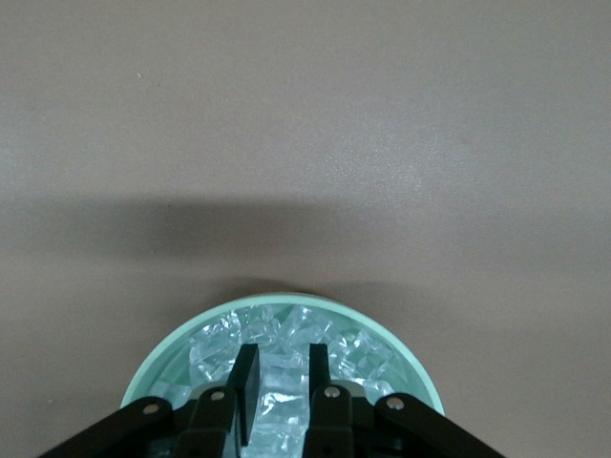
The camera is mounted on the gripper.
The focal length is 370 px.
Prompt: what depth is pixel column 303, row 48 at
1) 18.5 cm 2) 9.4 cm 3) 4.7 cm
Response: 1)

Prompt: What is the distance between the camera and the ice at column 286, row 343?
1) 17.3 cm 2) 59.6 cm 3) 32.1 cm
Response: 1)

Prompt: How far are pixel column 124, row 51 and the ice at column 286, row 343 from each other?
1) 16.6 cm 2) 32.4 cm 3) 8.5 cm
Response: 1)

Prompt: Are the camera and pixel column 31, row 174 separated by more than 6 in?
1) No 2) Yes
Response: 2)

